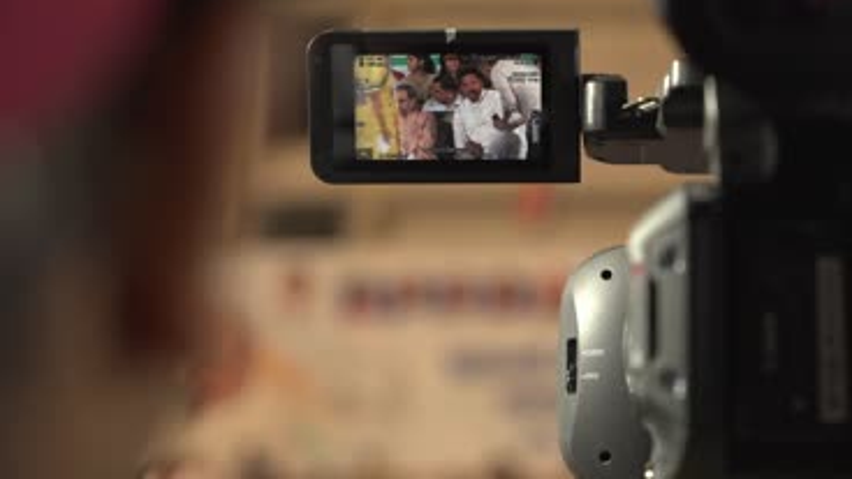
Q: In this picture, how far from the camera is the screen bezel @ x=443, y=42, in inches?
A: about 35.2 inches
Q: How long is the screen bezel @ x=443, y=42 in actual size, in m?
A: about 0.109 meters
